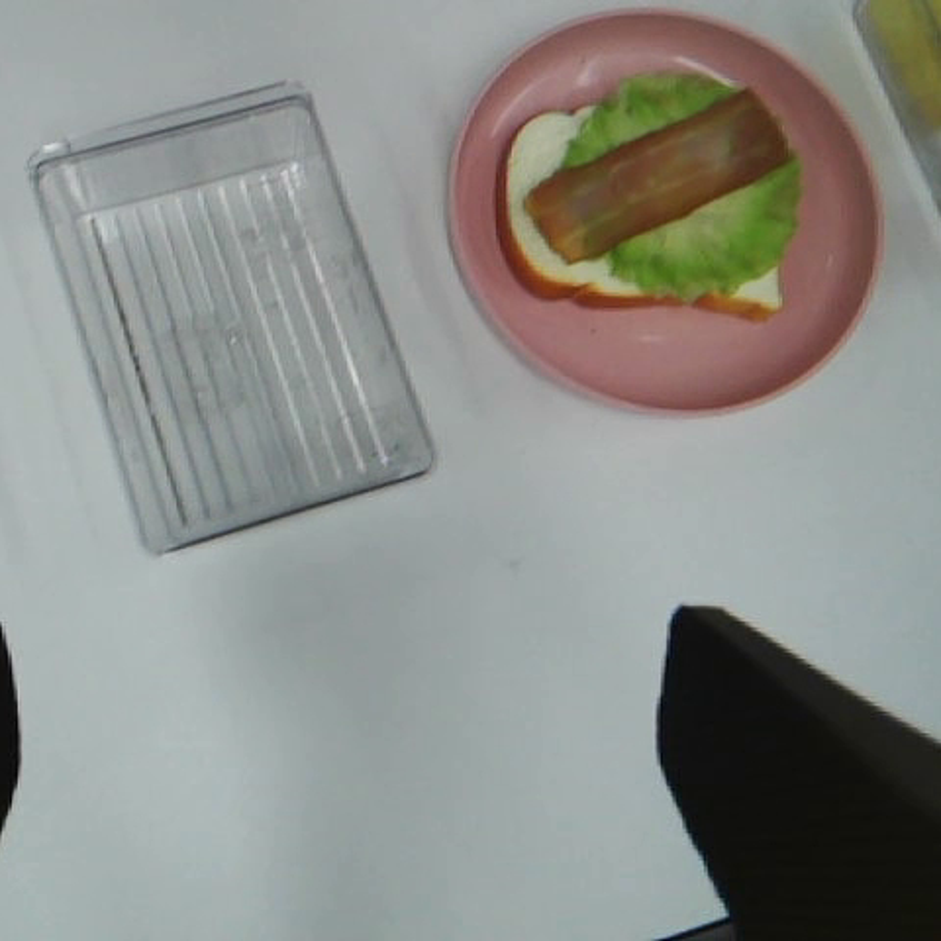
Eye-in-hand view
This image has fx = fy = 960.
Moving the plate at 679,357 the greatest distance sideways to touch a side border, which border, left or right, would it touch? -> left
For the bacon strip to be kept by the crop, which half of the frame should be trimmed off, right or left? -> left
